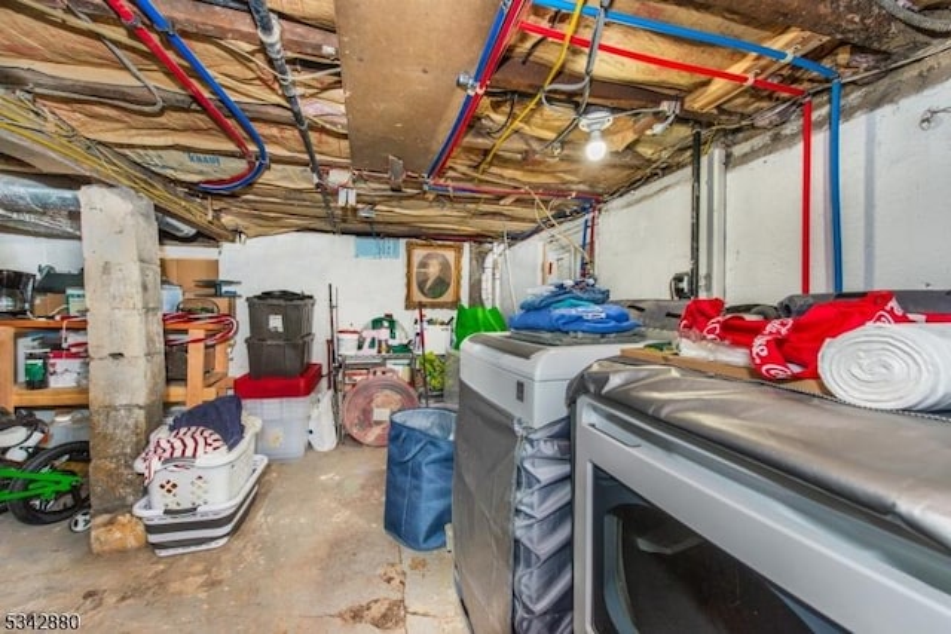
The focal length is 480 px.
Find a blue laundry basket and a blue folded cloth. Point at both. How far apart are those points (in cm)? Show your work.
Blue laundry basket: pixel (419, 477), depth ≈ 188.0 cm
Blue folded cloth: pixel (575, 319), depth ≈ 135.2 cm
Difference across the image ≈ 80.5 cm
Depth difference = 188.0 - 135.2 = 52.8 cm
Total distance = sqrt(difference across the image^2 + depth difference^2) = sqrt(80.5^2 + 52.8^2) = 96.3 cm
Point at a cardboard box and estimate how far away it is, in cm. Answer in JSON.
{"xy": [722, 370], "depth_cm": 89.2}
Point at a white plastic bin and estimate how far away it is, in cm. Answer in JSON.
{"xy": [205, 475], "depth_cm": 190.3}
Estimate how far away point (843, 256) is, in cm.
126.8
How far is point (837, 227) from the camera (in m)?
1.244
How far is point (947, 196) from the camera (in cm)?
107.6
